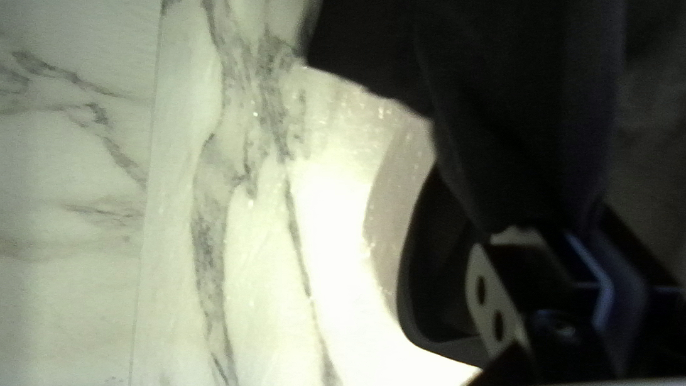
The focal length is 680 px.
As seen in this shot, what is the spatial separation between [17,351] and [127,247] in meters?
0.086

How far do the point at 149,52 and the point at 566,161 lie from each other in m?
0.185

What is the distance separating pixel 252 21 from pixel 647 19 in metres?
0.150

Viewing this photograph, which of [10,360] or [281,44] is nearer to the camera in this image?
[281,44]

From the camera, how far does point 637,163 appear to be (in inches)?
11.30

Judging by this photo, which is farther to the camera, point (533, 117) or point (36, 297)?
point (36, 297)

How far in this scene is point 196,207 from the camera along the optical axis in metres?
0.303

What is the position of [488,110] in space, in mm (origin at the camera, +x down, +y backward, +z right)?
(-20, -172, 35)

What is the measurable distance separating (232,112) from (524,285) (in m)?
0.185

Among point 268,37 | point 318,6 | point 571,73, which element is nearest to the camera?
point 571,73

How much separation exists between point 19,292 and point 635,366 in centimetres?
28.6

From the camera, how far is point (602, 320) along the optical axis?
120 millimetres

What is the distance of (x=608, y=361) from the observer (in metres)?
0.107

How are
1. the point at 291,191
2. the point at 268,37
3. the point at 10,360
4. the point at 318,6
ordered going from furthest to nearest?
the point at 10,360 > the point at 291,191 > the point at 268,37 > the point at 318,6

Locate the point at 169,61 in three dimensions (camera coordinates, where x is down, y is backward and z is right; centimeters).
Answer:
(-5.5, -28.3, -7.3)

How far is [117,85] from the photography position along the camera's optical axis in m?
0.285

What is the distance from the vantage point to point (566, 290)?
122mm

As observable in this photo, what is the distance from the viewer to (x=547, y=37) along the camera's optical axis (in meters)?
0.165

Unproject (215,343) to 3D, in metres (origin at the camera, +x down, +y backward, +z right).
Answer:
(0.074, -0.326, -0.063)

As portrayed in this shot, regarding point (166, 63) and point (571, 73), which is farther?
point (166, 63)

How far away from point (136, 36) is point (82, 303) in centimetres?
13.1

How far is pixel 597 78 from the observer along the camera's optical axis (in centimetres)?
16.2

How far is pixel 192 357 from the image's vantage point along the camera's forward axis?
328mm
